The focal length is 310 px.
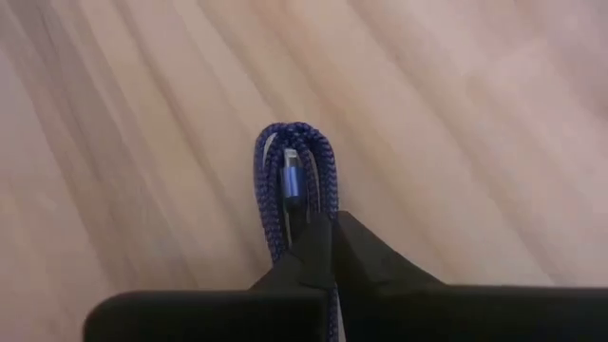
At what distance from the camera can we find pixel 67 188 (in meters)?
0.125

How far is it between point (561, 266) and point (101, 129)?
19.9cm

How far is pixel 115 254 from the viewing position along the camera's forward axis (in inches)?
4.72

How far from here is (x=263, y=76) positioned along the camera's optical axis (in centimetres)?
13.7

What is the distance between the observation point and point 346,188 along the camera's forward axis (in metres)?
0.128

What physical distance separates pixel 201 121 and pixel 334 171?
0.061 meters

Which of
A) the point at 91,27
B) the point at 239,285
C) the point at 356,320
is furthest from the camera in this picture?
the point at 91,27

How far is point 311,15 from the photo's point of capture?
0.144 metres

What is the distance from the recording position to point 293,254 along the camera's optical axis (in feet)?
0.236

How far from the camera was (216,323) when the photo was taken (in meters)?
0.035

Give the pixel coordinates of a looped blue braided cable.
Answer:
(295, 185)

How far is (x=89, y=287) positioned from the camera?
0.384ft

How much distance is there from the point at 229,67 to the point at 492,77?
0.120 m

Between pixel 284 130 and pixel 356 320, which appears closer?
pixel 356 320

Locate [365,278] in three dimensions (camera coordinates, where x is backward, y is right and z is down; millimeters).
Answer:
(-66, 14, 23)

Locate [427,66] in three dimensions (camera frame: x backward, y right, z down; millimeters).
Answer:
(-141, 57, -48)

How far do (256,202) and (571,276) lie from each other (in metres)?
0.131

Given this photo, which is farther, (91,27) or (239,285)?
(91,27)
